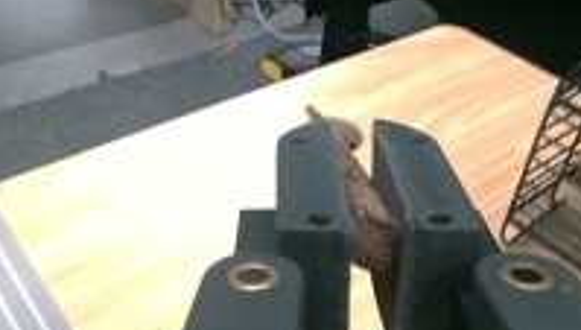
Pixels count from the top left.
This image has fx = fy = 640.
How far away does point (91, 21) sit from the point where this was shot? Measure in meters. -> 1.830 meters.
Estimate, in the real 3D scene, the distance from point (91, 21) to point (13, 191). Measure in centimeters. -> 151.6 centimeters.
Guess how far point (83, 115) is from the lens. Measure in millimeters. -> 1482 millimeters.
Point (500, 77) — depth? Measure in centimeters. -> 60.6 centimeters.
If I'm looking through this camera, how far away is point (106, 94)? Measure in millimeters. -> 1552 millimeters.
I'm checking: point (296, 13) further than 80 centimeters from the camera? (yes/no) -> Yes.
